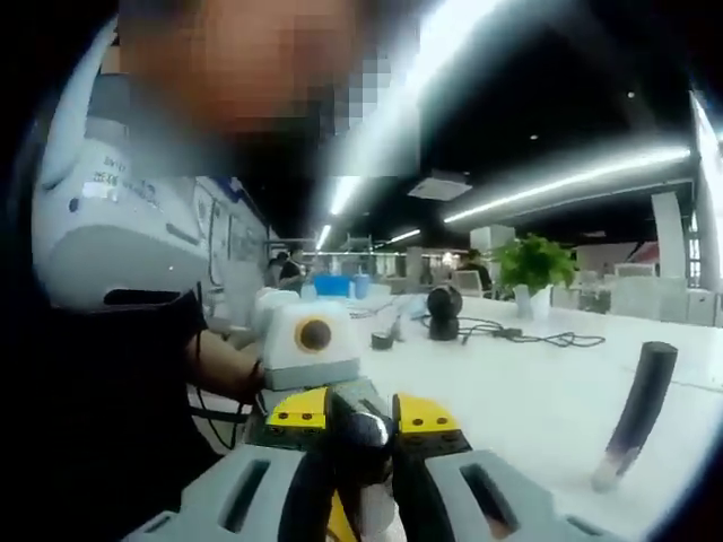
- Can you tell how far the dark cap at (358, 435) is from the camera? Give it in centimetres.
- It's about 7.6 centimetres away.
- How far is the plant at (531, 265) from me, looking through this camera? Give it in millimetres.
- It's 671 millimetres away.
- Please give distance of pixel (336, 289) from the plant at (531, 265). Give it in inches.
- Around 44.0 inches.
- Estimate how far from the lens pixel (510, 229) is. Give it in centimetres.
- Looks like 418.4 centimetres.
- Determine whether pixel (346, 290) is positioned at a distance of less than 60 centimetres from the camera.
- no
